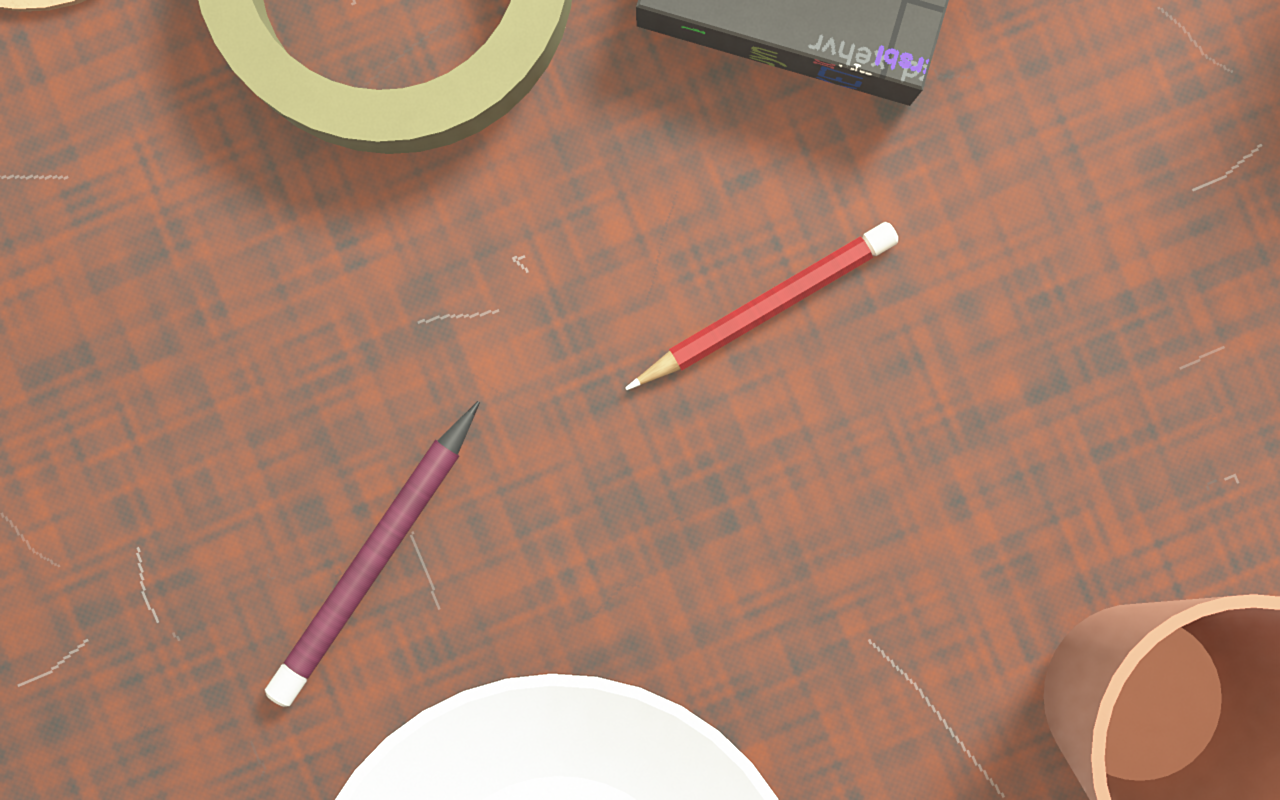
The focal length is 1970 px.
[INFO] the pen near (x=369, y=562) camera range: 22 inches
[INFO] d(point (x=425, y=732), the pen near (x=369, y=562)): 2 inches
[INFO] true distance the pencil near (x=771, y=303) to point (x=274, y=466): 6 inches
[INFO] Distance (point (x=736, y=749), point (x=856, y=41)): 8 inches
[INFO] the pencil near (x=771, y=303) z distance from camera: 22 inches
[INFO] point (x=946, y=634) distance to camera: 22 inches
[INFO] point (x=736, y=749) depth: 21 inches
